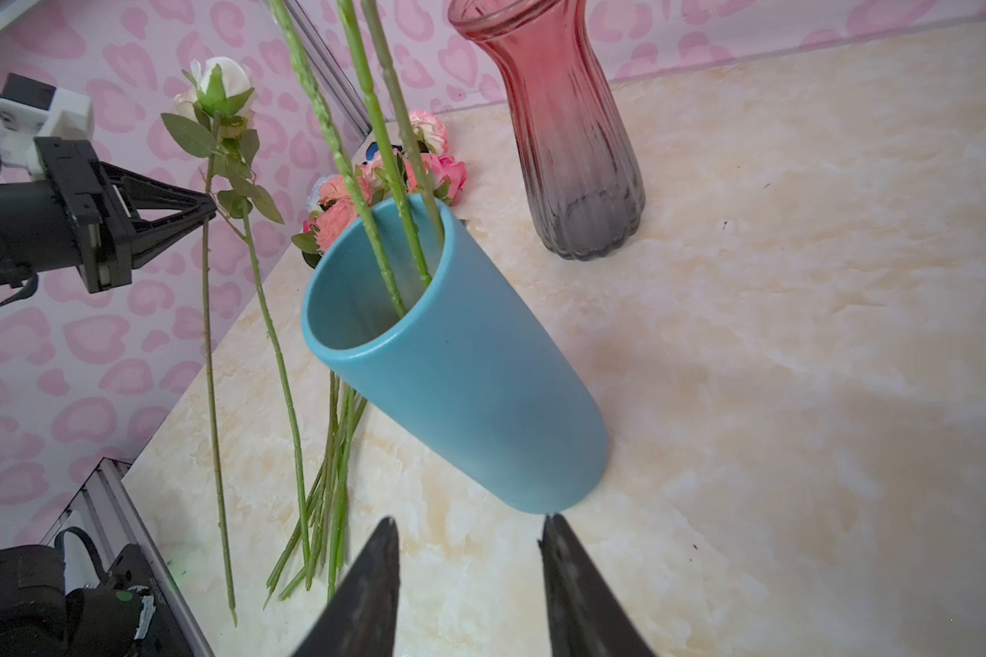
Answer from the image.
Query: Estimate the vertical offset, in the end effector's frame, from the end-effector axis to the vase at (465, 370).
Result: The vase at (465, 370) is 0.8 cm up.
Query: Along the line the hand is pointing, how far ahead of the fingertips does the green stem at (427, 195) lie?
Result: I'd say 7.7 cm.
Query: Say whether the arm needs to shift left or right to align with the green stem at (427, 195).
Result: For the green stem at (427, 195), it's left.
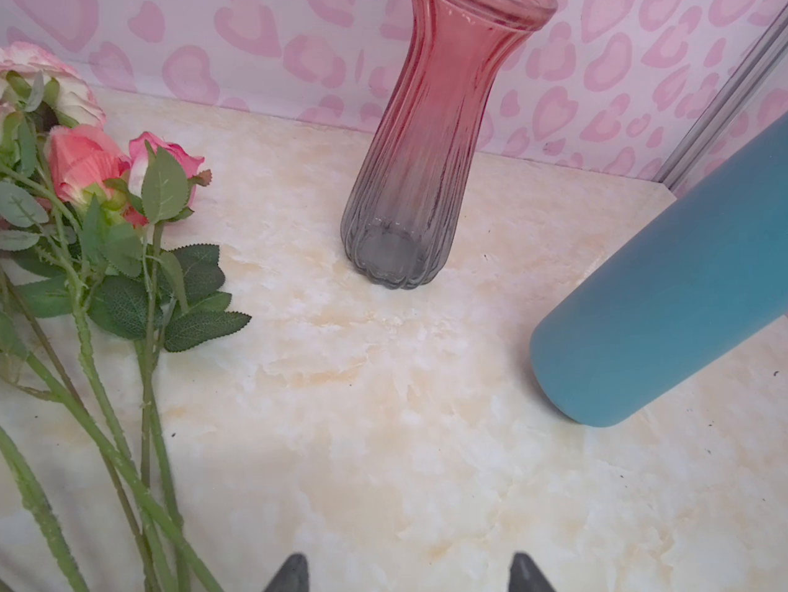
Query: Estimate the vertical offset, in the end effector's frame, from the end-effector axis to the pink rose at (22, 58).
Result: The pink rose at (22, 58) is 12.3 cm up.
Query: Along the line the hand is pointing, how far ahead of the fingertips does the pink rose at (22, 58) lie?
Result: I'd say 30.1 cm.
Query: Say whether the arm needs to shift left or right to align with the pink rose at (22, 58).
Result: For the pink rose at (22, 58), it's left.
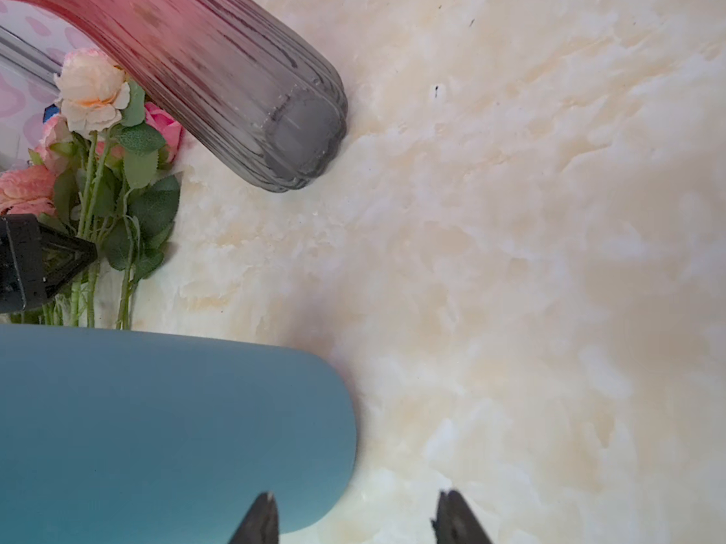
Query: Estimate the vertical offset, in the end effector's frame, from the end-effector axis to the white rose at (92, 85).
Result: The white rose at (92, 85) is 4.9 cm up.
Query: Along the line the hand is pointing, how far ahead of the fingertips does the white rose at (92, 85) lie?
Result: I'd say 37.4 cm.
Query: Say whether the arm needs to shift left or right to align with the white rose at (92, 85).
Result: For the white rose at (92, 85), it's left.
